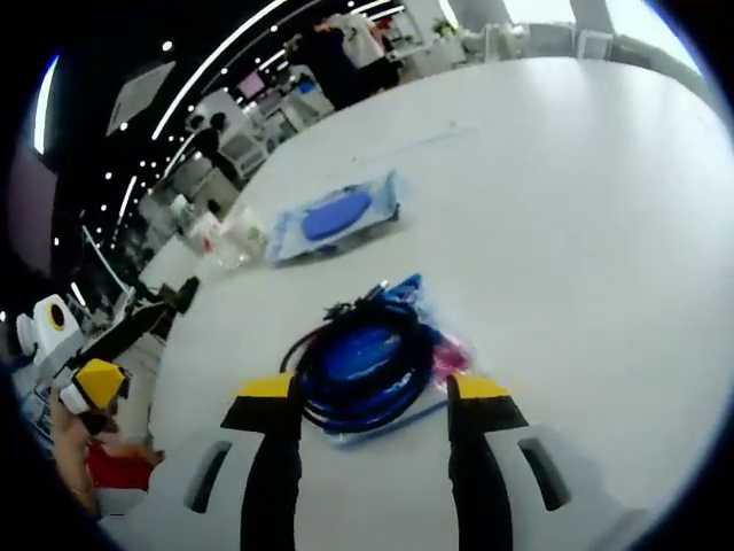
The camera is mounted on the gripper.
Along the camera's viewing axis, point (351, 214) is 29.7cm out.
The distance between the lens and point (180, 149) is 321.1cm.
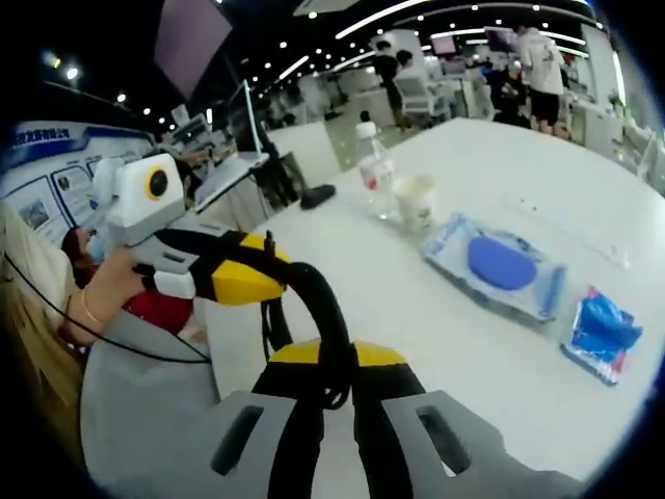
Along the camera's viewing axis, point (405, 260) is 31.2cm out.
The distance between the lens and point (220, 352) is 28.9cm.
